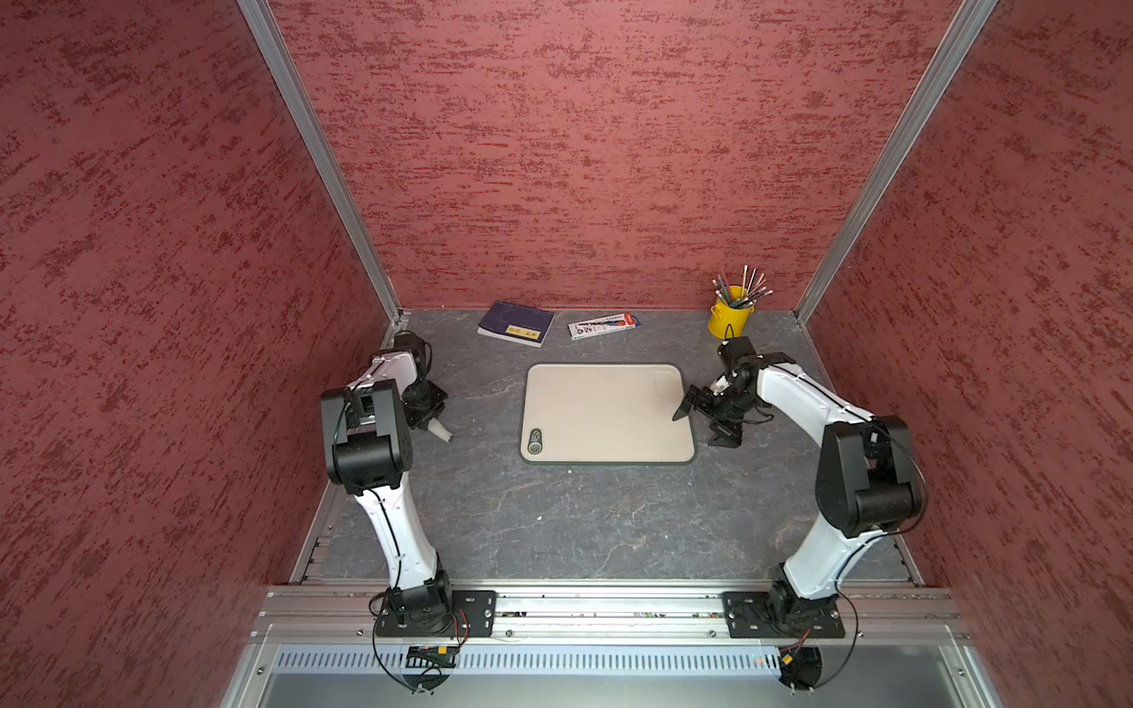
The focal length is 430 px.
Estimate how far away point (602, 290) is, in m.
1.22
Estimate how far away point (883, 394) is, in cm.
95.0
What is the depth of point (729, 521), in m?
0.87
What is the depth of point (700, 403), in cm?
83.4
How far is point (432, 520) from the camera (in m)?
0.86
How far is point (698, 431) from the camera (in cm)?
99.0
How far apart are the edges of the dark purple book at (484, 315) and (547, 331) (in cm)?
18.9
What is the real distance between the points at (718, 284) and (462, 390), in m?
0.70
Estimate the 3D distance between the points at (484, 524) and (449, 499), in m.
0.10
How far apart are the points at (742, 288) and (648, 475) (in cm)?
55.8
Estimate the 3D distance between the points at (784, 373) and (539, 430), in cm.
54.0
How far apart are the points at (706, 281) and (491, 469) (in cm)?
75.0
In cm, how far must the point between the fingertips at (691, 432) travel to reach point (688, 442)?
6.3
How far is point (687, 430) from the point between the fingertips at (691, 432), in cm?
7.1
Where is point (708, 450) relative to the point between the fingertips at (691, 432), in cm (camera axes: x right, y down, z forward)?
5.1, 5.0, 4.8
